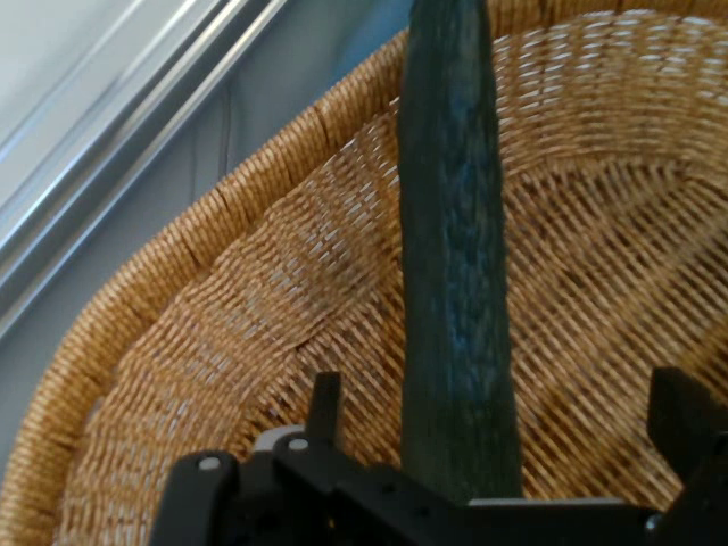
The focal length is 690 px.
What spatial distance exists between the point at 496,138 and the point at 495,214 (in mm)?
26

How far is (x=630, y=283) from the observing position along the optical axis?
0.276 metres

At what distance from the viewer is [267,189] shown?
24.6cm

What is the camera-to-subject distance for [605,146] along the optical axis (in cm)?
29.2

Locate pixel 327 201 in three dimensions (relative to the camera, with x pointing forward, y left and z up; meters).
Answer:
(0.268, 0.015, 0.027)

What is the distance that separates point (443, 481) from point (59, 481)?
0.410 feet

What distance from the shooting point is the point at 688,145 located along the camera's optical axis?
0.934ft

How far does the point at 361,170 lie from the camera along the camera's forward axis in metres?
0.271

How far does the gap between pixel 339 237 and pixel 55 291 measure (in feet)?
0.725

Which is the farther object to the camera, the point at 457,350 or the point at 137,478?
the point at 137,478

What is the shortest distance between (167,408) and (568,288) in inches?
6.45

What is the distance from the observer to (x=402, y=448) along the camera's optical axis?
0.233 m

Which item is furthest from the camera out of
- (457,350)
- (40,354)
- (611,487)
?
(40,354)

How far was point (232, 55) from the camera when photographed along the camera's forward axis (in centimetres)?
42.9

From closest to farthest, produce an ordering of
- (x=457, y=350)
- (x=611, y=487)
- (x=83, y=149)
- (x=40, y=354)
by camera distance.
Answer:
(x=457, y=350) < (x=611, y=487) < (x=83, y=149) < (x=40, y=354)

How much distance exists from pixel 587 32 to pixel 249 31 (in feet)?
0.771

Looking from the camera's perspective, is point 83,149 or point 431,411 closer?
point 431,411

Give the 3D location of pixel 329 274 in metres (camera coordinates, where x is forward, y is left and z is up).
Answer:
(0.281, 0.015, -0.001)

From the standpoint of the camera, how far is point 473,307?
217mm

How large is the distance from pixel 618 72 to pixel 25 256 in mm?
309

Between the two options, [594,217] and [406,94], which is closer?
[406,94]

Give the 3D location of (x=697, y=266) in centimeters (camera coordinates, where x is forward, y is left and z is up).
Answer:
(27.4, -13.1, 0.2)

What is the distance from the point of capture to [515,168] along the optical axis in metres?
0.296
